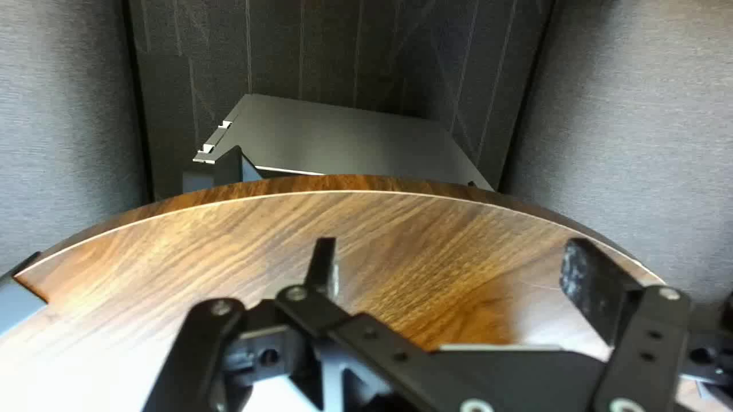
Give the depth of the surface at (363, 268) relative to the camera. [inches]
The depth is 10.8 in.
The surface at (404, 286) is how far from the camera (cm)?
Maybe 28.4 cm.
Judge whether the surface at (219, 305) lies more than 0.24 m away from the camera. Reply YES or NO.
NO
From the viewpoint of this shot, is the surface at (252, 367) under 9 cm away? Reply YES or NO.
NO
